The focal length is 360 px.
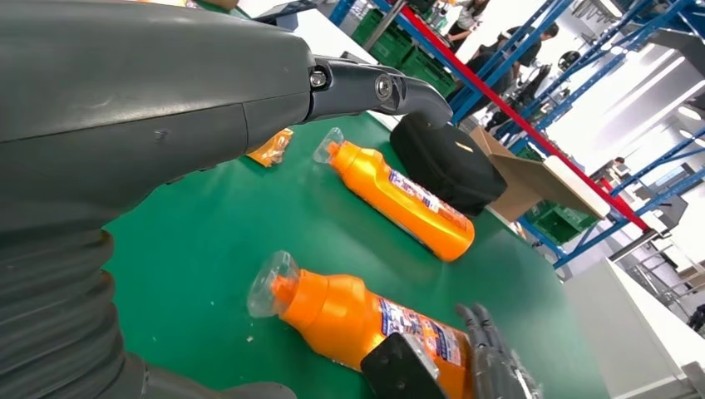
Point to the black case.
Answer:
(450, 162)

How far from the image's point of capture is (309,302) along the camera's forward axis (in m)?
0.300

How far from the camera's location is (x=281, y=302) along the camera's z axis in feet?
0.989

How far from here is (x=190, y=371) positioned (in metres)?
0.256
